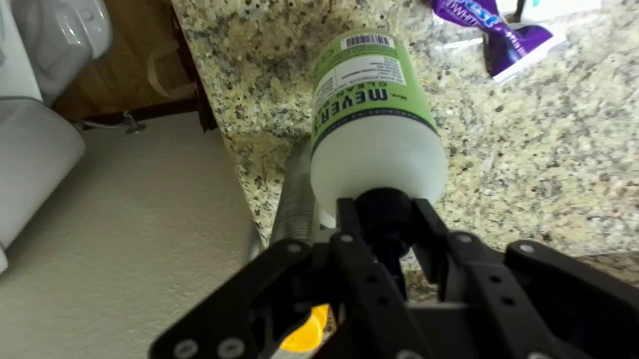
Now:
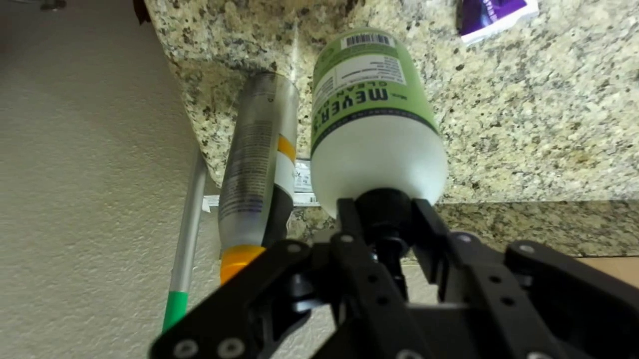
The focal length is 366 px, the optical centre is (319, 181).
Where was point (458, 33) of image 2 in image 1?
[490, 75]
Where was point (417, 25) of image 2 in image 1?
[447, 73]
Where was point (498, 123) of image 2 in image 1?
[555, 163]
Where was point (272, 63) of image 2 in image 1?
hidden
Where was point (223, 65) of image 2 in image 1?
[271, 134]
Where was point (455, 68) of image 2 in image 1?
[494, 110]
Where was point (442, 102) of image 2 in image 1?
[488, 147]
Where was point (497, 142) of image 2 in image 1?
[560, 184]
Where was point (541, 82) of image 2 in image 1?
[591, 113]
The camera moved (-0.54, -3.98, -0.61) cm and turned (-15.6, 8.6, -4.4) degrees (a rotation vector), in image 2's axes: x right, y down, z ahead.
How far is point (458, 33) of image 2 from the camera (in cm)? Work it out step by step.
Match in image 1: (490, 75)
Lens distortion: small
Corrected for the turn = (490, 75) rotated by (15.6, -8.6, 4.4) degrees = (454, -22)
Parallax in y = -22 - 33 = -55 px
Pixels from centre = -22 - 181 = -203 px
Depth = (focal length × move down - pixels from centre × move ahead) / parallax = (366 × (-3.98) - (-203) × (-0.61)) / (-55) = (-1456.68 - 123.83) / (-55) = -1580.51 / (-55) = 28.7 cm
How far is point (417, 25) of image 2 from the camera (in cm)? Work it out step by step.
Match in image 1: (447, 73)
Lens distortion: small
Corrected for the turn = (447, 73) rotated by (15.6, -8.6, 4.4) degrees = (412, -30)
Parallax in y = -30 - 25 = -55 px
Pixels from centre = -30 - 181 = -211 px
Depth = (focal length × move down - pixels from centre × move ahead) / parallax = (366 × (-3.98) - (-211) × (-0.61)) / (-55) = (-1456.68 - 128.71) / (-55) = -1585.39 / (-55) = 28.8 cm
